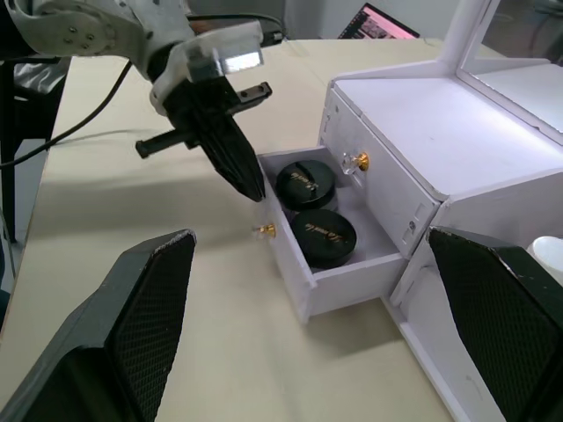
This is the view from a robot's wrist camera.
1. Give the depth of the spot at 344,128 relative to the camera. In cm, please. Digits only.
27.4
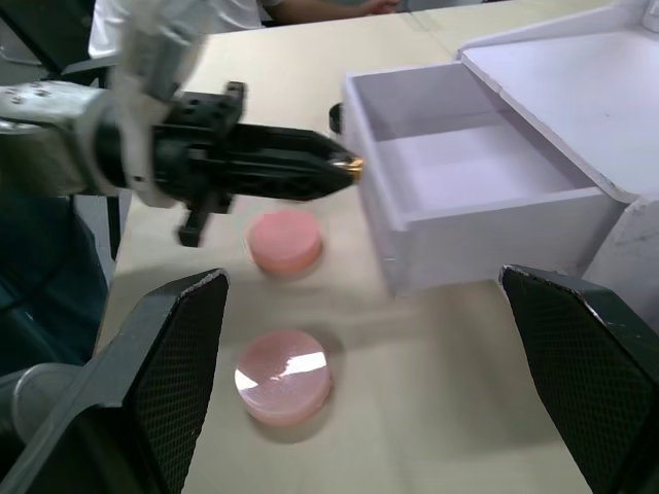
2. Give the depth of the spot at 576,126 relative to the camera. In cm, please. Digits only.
18.6
